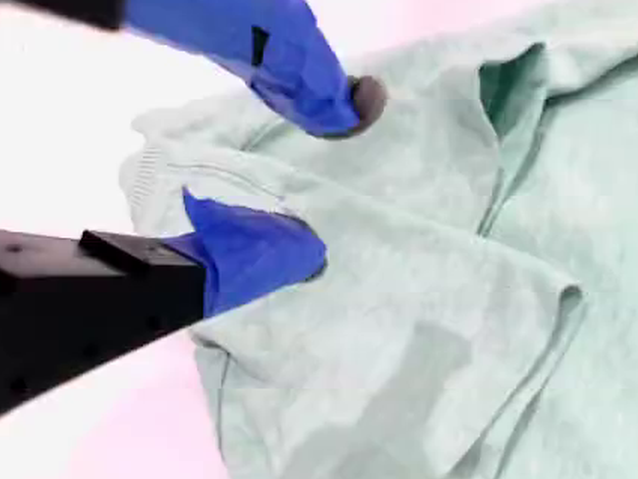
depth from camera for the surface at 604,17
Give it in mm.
173
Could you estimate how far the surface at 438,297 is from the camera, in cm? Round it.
16
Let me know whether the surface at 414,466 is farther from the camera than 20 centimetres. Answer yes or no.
No.
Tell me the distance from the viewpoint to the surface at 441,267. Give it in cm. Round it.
16
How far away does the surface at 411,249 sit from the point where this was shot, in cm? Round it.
17
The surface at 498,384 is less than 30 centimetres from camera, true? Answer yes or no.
Yes.
